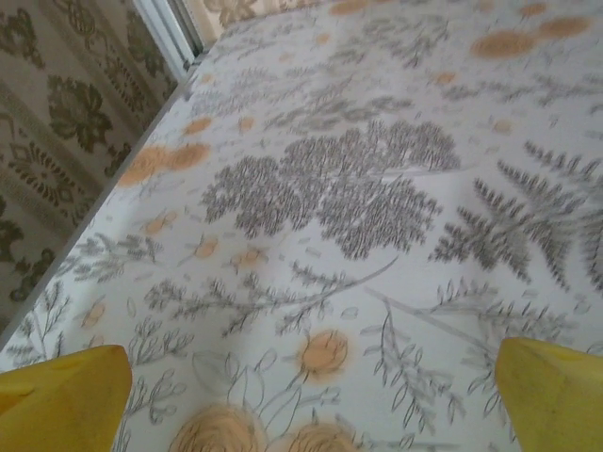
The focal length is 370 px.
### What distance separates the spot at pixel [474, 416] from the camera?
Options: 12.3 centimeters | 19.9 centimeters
12.3 centimeters

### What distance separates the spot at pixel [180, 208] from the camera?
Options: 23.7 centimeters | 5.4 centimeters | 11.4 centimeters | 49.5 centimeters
23.7 centimeters

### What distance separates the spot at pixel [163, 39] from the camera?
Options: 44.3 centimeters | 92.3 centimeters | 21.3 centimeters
44.3 centimeters

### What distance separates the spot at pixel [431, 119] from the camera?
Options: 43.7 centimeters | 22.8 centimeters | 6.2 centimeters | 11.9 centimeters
22.8 centimeters

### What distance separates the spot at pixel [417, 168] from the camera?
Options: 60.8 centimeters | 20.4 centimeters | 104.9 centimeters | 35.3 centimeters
20.4 centimeters

